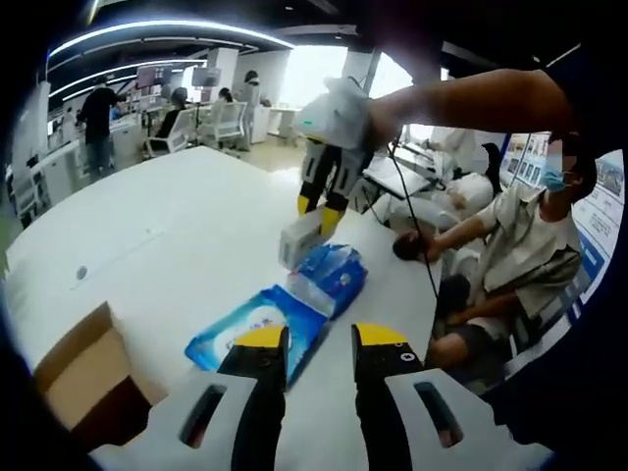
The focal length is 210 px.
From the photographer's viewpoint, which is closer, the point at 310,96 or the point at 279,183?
the point at 279,183

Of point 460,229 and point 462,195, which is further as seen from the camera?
point 462,195

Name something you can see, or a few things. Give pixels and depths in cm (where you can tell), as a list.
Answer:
- seated person [509, 265]
- box [83, 378]
- smaller pack [328, 278]: 31.7 cm
- carton [301, 237]: 25.4 cm

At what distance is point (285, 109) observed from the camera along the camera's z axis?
3.885m

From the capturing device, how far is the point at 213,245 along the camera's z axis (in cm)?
38.3

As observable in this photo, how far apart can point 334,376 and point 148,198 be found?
65.2 cm

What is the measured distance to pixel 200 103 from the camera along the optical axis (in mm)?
2472

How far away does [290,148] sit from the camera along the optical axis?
153.86 inches

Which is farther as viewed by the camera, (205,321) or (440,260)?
(440,260)

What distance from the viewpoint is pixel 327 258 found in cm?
34.9

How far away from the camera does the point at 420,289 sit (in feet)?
1.344

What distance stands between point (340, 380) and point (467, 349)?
1.734 feet

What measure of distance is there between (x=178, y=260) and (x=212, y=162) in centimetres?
55.7

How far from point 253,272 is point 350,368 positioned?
0.763 feet

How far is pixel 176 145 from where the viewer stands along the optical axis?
5.971 ft

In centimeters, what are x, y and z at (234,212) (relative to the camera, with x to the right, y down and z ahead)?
(-22.2, -5.3, 49.0)

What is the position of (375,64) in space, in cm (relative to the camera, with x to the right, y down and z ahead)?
(20.8, -65.7, 58.4)

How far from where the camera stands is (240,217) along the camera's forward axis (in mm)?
480
